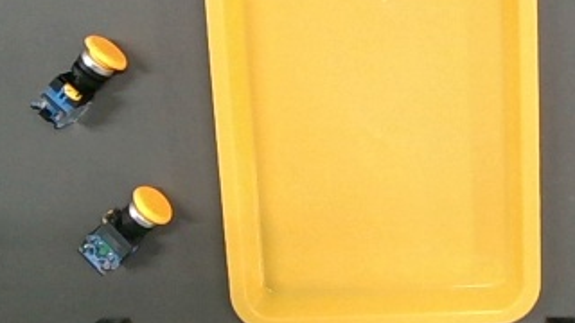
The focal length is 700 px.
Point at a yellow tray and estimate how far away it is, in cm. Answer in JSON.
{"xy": [376, 54], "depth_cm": 59.0}
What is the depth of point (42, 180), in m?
0.618
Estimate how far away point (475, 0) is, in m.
0.583
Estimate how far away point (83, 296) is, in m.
0.634
